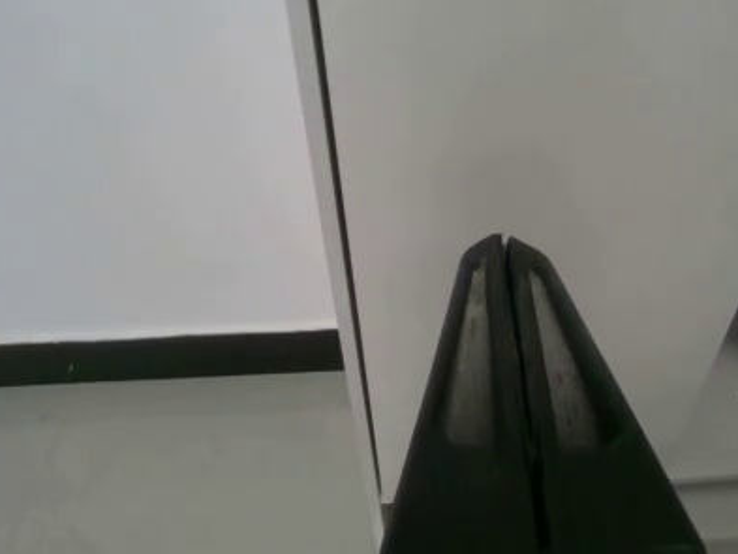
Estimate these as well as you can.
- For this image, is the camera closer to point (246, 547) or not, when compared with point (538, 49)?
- no
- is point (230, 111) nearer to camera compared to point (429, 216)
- no
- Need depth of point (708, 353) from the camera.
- Approximately 42.9 centimeters.
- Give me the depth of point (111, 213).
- Point (111, 213) sits about 73.9 centimeters away.
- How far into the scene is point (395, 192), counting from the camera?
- Around 33.8 centimeters.
